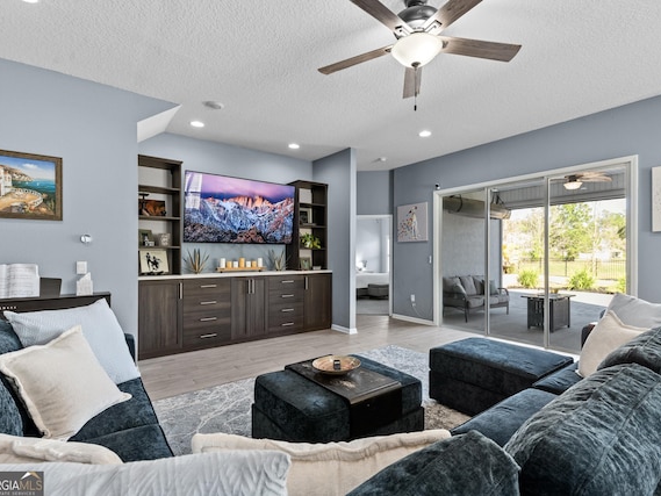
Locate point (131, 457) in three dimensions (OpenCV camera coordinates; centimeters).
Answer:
(-75, 79, 133)

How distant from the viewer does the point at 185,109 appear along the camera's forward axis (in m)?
3.96

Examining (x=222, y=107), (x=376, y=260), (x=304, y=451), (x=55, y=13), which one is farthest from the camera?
(x=376, y=260)

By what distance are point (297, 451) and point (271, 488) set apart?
189 mm

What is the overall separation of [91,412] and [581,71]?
4.28 m

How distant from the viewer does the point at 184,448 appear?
2.20 metres

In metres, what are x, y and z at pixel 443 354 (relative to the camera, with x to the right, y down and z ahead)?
(0.91, 0.86, 2.77)

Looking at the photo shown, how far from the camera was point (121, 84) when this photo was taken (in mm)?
3400

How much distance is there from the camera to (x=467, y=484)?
21.5 inches

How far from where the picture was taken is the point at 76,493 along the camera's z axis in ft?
1.69

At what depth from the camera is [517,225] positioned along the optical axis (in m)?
4.83

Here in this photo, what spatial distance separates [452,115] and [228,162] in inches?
127

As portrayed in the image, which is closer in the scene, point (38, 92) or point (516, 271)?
point (38, 92)

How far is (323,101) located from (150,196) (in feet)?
8.67

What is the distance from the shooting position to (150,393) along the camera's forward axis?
3.11 meters

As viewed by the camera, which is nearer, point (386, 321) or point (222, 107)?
point (222, 107)

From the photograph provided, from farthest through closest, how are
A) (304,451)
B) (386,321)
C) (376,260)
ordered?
(376,260) > (386,321) > (304,451)

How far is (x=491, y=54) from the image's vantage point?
221 centimetres

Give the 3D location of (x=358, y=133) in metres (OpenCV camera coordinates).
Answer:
(0.38, -1.57, 4.69)

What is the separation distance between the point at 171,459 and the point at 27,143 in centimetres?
371

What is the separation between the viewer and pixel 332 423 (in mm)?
1792

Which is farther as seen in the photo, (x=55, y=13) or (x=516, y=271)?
(x=516, y=271)

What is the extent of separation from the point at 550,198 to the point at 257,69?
3.88 metres
